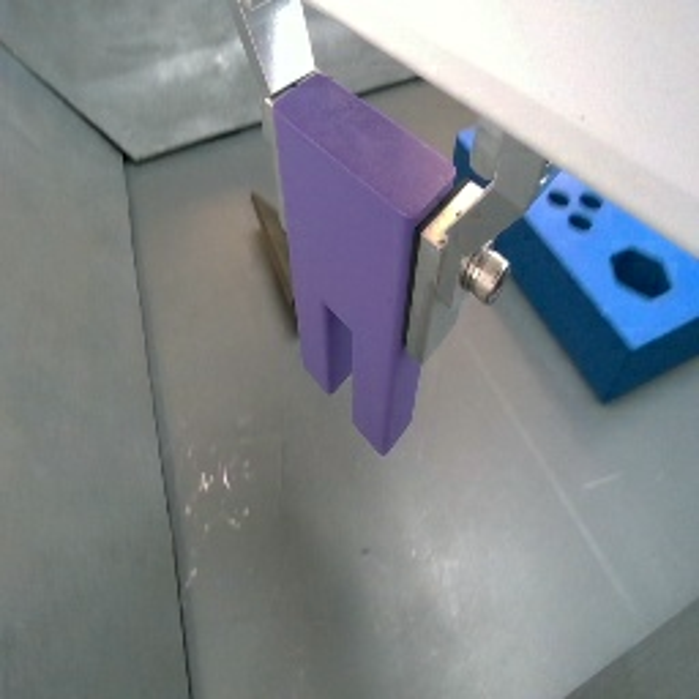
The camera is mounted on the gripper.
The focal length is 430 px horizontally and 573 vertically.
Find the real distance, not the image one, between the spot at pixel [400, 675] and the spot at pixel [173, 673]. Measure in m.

Estimated: 0.126 m.

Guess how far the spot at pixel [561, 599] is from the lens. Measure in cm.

Depth: 25.6 cm.

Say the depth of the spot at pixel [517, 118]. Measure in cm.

Approximately 7.0 cm.

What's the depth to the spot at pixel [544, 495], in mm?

Somewhere near 288 mm.

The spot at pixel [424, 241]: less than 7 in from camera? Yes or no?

Yes.

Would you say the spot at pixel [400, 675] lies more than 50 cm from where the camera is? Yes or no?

No.

